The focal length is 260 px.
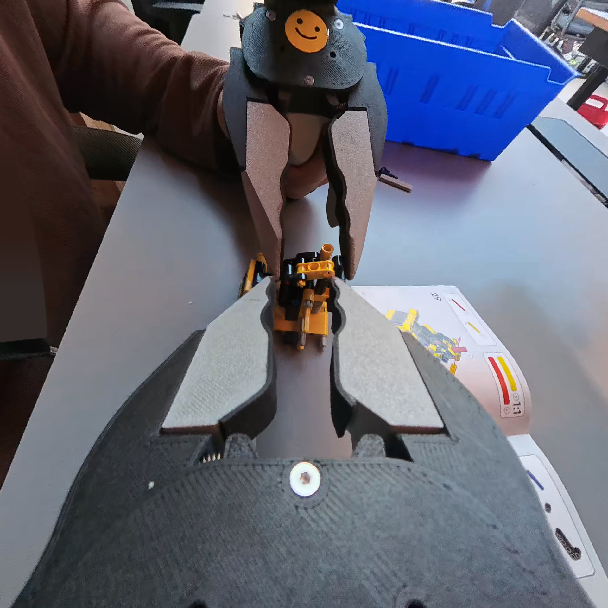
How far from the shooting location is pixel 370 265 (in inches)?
9.09

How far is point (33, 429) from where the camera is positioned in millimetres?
137

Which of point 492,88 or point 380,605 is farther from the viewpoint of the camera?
point 492,88

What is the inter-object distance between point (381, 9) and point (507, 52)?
0.190 metres

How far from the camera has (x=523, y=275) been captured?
0.824ft

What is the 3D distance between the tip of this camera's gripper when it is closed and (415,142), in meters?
0.318

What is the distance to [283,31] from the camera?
0.480ft

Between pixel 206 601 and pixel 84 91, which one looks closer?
pixel 206 601

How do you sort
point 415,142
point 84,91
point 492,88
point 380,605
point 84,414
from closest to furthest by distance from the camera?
1. point 380,605
2. point 84,414
3. point 84,91
4. point 492,88
5. point 415,142

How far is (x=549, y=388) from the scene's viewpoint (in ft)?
0.629

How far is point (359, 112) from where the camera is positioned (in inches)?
6.14

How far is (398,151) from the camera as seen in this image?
0.341 meters

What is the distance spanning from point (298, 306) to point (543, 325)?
0.221 metres

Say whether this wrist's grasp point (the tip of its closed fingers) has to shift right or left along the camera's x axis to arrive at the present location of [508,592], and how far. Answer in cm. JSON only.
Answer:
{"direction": "right", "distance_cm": 3.0}

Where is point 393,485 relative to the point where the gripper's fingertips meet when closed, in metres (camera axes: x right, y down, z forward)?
(0.018, 0.049, -0.104)

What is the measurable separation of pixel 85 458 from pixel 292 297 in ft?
0.453

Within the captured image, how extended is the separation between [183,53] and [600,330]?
0.453m

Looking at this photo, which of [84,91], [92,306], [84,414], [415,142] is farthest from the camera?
[415,142]

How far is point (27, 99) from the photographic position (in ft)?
0.564

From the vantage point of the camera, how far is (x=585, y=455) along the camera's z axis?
170 mm

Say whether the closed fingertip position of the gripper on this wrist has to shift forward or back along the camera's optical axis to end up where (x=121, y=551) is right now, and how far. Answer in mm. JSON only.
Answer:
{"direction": "back", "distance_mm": 112}

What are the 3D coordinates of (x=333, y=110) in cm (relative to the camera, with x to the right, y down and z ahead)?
(1.8, -12.0, 15.8)

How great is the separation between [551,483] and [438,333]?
104mm

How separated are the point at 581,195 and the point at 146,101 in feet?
1.779

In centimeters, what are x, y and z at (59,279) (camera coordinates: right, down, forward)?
(-18.1, -1.8, 18.9)

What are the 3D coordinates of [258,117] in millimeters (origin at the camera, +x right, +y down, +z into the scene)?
(-26, -106, 145)

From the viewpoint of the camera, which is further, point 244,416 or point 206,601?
point 244,416
